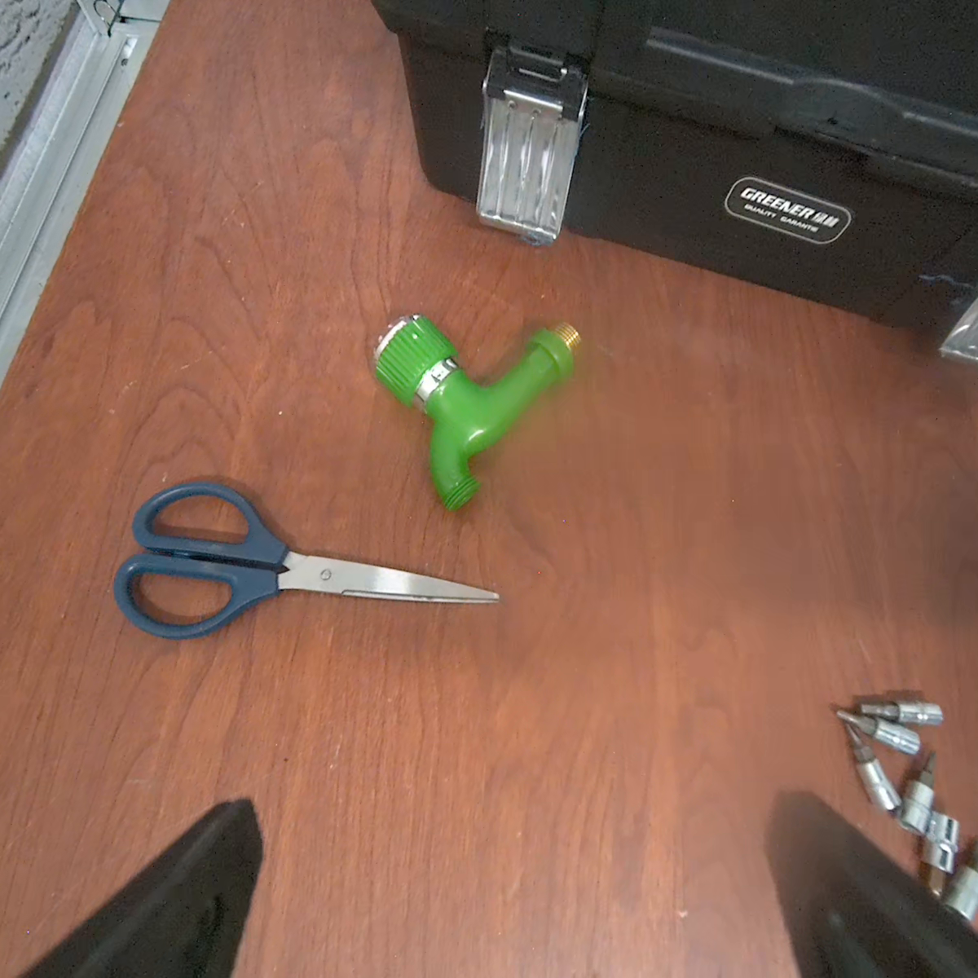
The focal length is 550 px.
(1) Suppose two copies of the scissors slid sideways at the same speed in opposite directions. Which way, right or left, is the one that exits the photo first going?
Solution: left
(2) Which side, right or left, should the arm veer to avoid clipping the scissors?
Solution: right
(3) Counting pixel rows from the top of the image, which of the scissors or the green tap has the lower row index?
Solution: the green tap
